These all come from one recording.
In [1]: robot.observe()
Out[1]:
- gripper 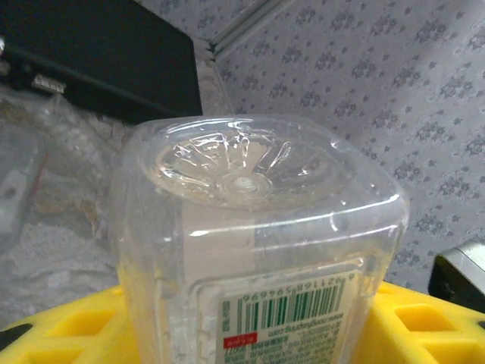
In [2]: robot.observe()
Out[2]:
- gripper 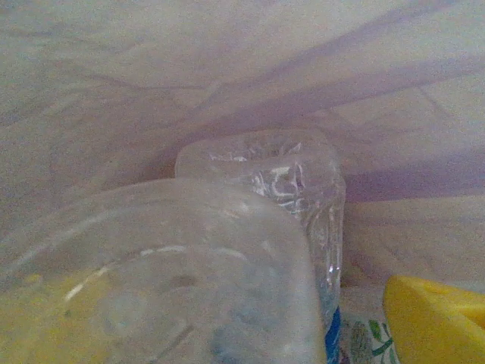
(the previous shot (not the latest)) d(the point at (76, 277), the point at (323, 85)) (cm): 59.9
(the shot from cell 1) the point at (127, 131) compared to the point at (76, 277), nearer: point at (76, 277)
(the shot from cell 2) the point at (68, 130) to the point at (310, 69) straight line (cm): 24.5
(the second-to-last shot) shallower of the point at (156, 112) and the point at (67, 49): point at (67, 49)
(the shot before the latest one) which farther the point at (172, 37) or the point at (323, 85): point at (323, 85)
